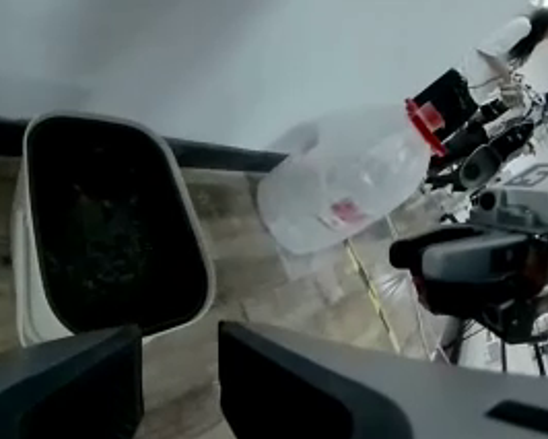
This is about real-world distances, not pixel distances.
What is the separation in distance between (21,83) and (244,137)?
1.728ft

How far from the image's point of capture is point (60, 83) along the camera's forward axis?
1.152 feet

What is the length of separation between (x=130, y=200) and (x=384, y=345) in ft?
3.435

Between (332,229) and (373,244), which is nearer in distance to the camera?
(332,229)

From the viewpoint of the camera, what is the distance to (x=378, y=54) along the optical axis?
2.231 ft

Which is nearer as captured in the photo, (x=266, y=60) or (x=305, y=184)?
(x=266, y=60)

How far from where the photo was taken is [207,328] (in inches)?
23.90

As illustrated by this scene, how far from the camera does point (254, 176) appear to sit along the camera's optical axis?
983mm

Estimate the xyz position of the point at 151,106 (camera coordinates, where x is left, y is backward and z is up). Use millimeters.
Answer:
(213, -500, 203)

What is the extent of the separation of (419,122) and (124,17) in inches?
24.37

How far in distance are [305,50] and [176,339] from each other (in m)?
0.594

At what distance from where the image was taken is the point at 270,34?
0.473 metres

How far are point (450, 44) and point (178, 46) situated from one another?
0.788m

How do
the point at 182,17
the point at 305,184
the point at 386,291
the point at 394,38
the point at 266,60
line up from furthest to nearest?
1. the point at 386,291
2. the point at 305,184
3. the point at 394,38
4. the point at 266,60
5. the point at 182,17

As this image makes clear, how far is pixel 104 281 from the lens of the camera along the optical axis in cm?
33.2

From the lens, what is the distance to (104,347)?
3.11 inches

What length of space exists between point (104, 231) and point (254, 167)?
2.075 ft

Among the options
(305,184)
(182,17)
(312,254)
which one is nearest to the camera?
(182,17)

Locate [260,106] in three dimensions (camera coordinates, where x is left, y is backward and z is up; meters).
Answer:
(0.022, -0.663, 0.248)

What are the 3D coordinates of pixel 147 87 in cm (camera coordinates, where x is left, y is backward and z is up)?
(20.2, -45.3, 21.9)

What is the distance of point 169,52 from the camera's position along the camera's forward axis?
40.8cm

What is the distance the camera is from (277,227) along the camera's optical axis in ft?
2.950

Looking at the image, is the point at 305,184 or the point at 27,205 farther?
the point at 305,184
